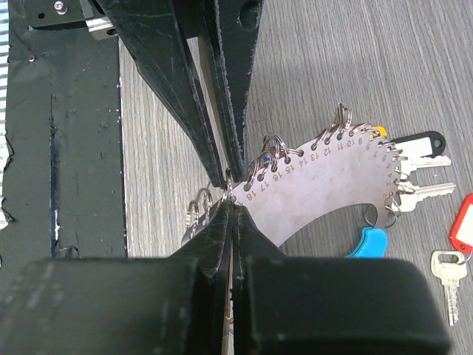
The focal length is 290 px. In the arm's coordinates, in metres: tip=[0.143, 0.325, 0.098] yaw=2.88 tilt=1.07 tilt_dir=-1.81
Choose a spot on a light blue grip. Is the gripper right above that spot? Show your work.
Light blue grip: at (373, 244)
Going straight down, the gripper lands at: (238, 220)
Offset right in the image ≈ 0.098 m
Offset up in the image ≈ -0.017 m
Image right, in the arm's axes = (cos(yaw), sin(yaw)) = (cos(2.88), sin(2.88)) = (-0.966, 0.259)
Image up, in the arm's axes = (-sin(yaw), cos(yaw)) = (-0.259, -0.966)
Move = offset right × image right + offset up × image up = 0.098 × (-0.966, 0.259) + (-0.017) × (-0.259, -0.966) = (-0.090, 0.042) m
New position = tip + move = (0.143, 0.325) + (-0.090, 0.042) = (0.053, 0.367) m
Length of the move = √((-0.090)² + 0.042²) = 0.099 m
Lined up (within 0.02 m)? 0.099 ≥ 0.02, so no
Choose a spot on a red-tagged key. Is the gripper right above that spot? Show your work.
Red-tagged key: at (457, 239)
Going straight down, the gripper lands at: (238, 220)
Offset right in the image ≈ 0.164 m
Offset up in the image ≈ -0.014 m
Image right, in the arm's axes = (cos(yaw), sin(yaw)) = (cos(2.88), sin(2.88)) = (-0.966, 0.259)
Image up, in the arm's axes = (-sin(yaw), cos(yaw)) = (-0.259, -0.966)
Move = offset right × image right + offset up × image up = 0.164 × (-0.966, 0.259) + (-0.014) × (-0.259, -0.966) = (-0.155, 0.056) m
New position = tip + move = (0.143, 0.325) + (-0.155, 0.056) = (-0.012, 0.381) m
Length of the move = √((-0.155)² + 0.056²) = 0.165 m
Lined up (within 0.02 m)? 0.165 ≥ 0.02, so no
